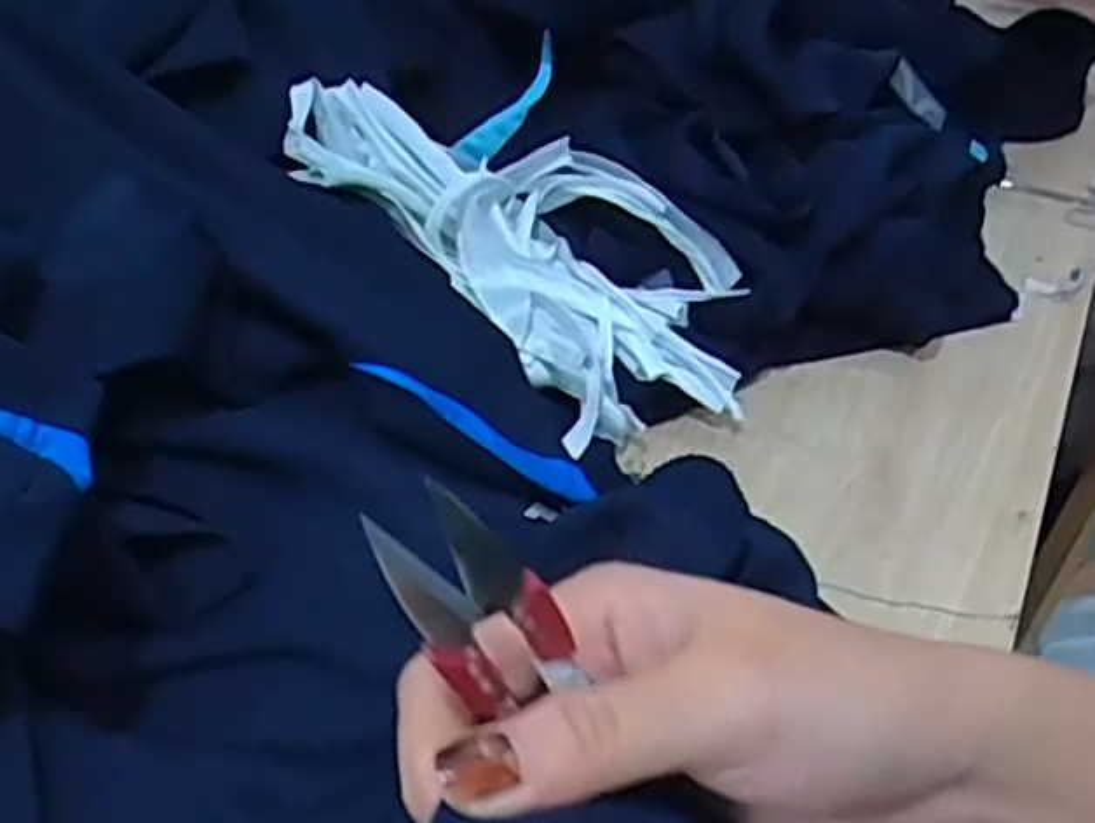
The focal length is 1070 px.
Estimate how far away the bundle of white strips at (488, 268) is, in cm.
57.3
